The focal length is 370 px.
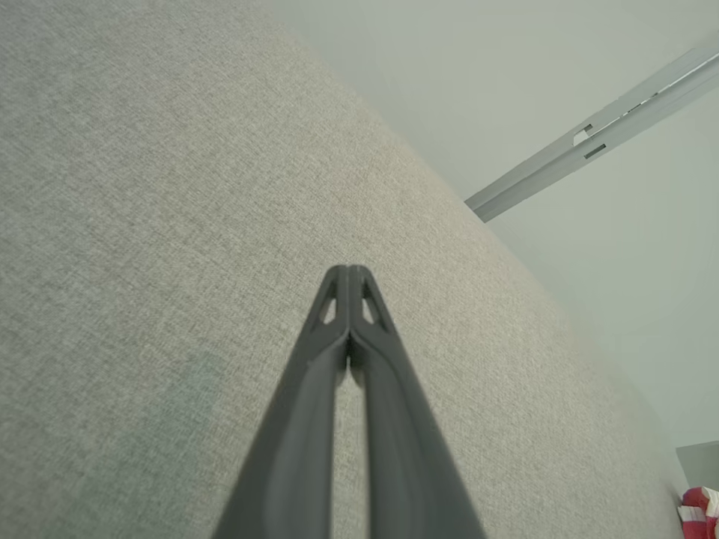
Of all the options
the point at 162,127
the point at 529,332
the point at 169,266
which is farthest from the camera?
the point at 529,332

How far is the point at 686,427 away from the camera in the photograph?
1053mm

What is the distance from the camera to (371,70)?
617mm

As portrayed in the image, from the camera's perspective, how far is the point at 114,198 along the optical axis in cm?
13.8

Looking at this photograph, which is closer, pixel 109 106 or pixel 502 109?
pixel 109 106

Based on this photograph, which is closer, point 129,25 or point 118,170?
point 118,170

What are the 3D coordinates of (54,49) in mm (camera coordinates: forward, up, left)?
(147, 100, 138)

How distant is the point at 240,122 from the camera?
8.19 inches

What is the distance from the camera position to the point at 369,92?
2.101ft

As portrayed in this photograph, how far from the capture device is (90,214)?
0.129 meters

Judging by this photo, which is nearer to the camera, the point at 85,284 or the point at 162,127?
the point at 85,284

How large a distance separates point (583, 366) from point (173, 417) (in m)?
0.422

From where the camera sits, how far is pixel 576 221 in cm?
74.2

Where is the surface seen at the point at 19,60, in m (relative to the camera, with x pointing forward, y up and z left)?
(0.134, 0.088, 0.143)

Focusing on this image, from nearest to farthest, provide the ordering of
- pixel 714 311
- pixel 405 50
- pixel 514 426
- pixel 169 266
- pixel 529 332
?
pixel 169 266
pixel 514 426
pixel 529 332
pixel 405 50
pixel 714 311

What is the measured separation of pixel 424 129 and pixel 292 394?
682 millimetres

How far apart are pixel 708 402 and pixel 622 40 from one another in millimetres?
968

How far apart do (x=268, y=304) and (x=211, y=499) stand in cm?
7.7

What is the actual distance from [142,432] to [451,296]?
215 mm

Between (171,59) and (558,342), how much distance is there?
41.4 cm

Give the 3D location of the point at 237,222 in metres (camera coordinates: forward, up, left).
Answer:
(0.174, 0.023, 0.059)

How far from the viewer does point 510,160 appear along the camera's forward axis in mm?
685

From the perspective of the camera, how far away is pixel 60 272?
11.6 cm
